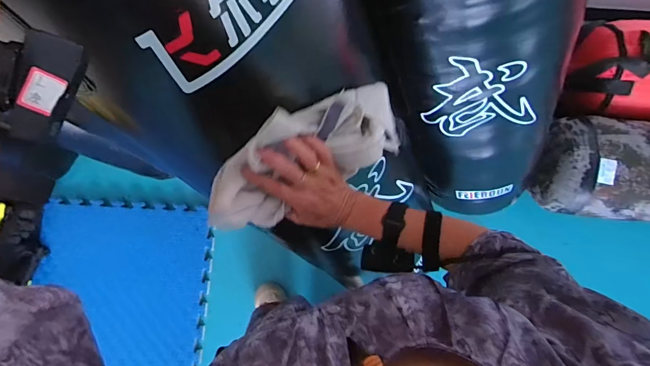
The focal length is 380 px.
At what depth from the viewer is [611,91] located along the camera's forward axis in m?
1.401

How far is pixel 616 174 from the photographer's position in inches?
50.32

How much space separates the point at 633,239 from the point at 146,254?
1887 millimetres

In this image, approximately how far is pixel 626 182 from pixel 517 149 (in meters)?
0.493

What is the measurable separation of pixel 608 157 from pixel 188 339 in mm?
1614

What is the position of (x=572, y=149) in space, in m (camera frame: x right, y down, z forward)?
(0.833, -0.112, 1.284)

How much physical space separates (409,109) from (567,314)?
2.179 feet

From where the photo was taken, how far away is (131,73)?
436mm

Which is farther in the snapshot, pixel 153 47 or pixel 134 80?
pixel 134 80

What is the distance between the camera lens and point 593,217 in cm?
132.7

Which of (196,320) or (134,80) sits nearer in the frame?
(134,80)

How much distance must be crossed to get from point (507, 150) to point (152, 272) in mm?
1321

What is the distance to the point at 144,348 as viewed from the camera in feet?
4.603

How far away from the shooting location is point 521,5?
67.4cm

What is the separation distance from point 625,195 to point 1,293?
1.612 m

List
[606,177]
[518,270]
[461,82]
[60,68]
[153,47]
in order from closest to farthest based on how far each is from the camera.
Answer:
[60,68], [153,47], [518,270], [461,82], [606,177]

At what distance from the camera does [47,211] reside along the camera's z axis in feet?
4.842

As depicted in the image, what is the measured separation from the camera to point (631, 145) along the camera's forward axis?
1.310 m

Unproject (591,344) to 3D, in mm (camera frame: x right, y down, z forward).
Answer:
(189, 114, 270)

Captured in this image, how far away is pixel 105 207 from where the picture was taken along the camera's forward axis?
1.504 meters

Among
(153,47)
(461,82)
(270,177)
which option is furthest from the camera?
(461,82)

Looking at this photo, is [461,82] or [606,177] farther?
[606,177]

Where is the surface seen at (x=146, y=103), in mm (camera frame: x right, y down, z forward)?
(-216, -96, 461)
